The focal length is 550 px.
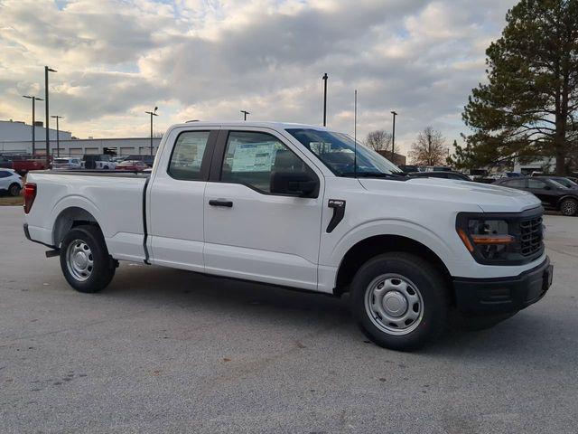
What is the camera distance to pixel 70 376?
3943 mm

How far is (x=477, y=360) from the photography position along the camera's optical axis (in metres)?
4.41

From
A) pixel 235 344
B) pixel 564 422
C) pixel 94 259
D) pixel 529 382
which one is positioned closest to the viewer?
pixel 564 422

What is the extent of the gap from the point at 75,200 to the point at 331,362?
376 centimetres

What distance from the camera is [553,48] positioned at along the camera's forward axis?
1032 inches

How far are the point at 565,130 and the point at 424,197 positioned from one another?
26.5 m

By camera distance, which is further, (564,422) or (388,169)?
(388,169)

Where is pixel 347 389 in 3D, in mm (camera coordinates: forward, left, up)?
(3797, -403, -1191)

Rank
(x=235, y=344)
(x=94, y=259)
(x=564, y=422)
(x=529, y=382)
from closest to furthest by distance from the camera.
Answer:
1. (x=564, y=422)
2. (x=529, y=382)
3. (x=235, y=344)
4. (x=94, y=259)

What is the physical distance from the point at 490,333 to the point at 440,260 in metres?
1.18

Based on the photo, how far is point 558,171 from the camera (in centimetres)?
2805

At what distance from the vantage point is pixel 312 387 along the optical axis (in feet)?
12.5

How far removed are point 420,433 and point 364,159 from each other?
2.85 m

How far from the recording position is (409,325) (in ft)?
14.8

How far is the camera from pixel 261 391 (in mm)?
3740

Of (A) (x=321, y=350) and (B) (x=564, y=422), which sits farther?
(A) (x=321, y=350)

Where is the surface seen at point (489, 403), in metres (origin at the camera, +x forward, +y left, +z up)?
(3.59, -1.32, -1.22)

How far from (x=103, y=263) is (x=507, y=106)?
25.4m

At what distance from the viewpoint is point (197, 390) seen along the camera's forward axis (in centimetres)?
376

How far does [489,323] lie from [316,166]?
2007 millimetres

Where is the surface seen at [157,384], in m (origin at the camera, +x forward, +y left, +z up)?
(3.83, 0.92, -1.17)

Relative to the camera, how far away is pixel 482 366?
4.28m
